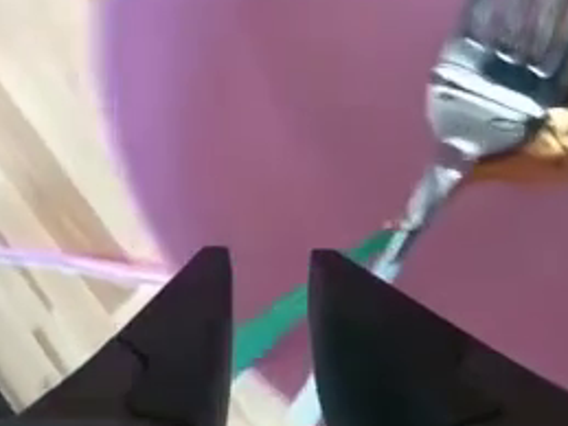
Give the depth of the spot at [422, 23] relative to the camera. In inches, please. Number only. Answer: 6.8
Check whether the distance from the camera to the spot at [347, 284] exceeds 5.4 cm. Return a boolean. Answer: true
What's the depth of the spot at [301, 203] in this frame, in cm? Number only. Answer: 18.6
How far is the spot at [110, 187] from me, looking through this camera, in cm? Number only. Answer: 30.2
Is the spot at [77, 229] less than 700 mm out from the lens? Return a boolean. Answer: true
